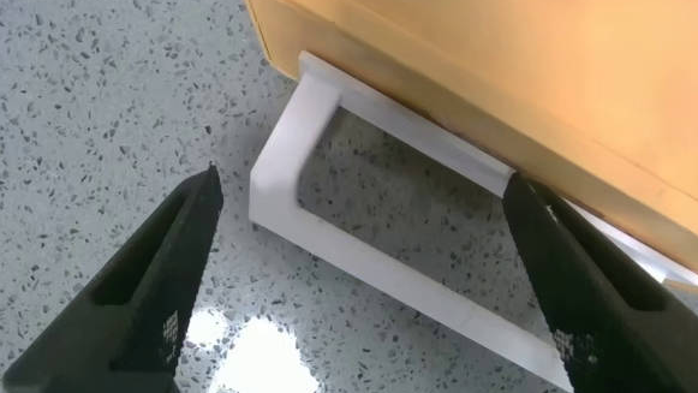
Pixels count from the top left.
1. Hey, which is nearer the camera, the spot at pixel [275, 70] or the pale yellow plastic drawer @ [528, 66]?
pale yellow plastic drawer @ [528, 66]
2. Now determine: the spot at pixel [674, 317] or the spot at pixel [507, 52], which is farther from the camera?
spot at pixel [507, 52]
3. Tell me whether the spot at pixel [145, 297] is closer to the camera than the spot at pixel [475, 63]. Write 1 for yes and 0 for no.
1
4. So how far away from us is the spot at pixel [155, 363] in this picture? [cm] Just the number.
8.1
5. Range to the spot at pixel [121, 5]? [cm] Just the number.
16.4
